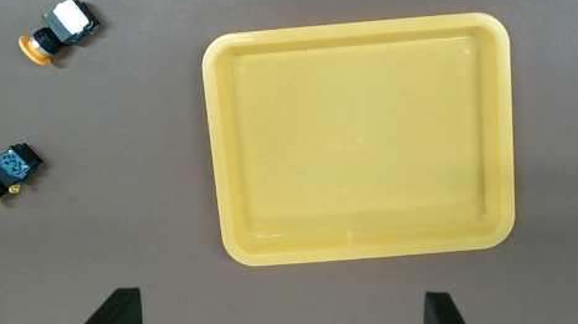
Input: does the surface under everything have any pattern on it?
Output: no, it's a plain grey surface with no obvious pattern.
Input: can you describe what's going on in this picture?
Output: it's a view looking down at a plain grey surface with an empty yellow tray on it. two small dark gadgets sit over on the left, one near the top and one partly cut off by the edge. two black gripper tips poke in from the bottom.
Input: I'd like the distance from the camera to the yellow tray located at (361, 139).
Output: Around 0.557 metres.
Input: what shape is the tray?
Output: a rectangle with rounded corners
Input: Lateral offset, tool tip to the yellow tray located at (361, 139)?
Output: 0.062 metres to the right to line up with the yellow tray located at (361, 139).
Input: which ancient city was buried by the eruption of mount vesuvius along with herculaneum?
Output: pompeii
